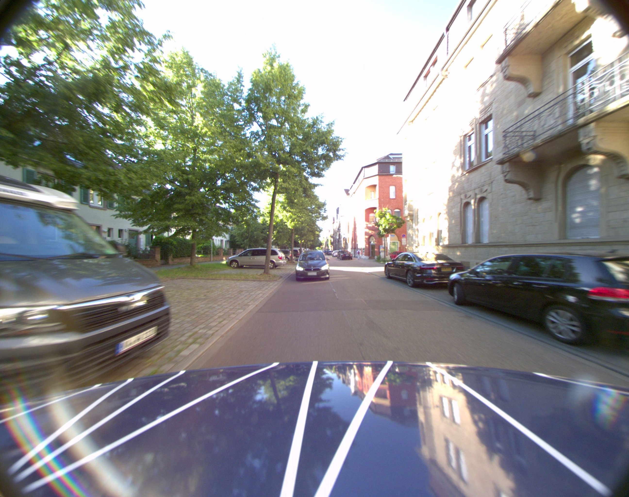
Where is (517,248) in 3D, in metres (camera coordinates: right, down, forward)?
(7.41, -0.10, 8.09)

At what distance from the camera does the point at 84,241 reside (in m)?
3.27

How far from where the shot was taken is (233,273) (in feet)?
51.5

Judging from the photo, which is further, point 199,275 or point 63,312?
point 199,275

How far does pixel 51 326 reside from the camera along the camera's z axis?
1894mm

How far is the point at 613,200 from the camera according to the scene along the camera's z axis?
5529 millimetres

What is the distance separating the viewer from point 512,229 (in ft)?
27.6

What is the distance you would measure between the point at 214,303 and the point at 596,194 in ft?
37.3

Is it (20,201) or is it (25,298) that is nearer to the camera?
(25,298)

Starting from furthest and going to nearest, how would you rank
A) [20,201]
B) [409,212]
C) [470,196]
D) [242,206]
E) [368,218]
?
[368,218] → [409,212] → [242,206] → [470,196] → [20,201]

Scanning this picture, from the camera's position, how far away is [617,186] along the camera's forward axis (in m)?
5.44

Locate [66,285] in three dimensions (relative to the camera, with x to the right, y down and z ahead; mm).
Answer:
(-2593, 360, 2296)

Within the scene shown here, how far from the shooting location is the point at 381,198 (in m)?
33.9

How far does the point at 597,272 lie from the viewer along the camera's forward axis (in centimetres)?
328

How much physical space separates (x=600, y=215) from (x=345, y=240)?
182 feet

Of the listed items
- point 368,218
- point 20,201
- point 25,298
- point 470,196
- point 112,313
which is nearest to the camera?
point 25,298

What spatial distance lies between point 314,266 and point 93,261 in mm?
9189

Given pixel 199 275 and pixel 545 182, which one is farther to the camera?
pixel 199 275

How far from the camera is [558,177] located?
6774 millimetres

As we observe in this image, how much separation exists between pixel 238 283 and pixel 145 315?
8.29 metres

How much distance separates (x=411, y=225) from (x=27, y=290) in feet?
63.1

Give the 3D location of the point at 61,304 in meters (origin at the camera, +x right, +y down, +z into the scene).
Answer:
(-2.38, 0.50, 2.07)

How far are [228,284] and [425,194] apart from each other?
14337mm
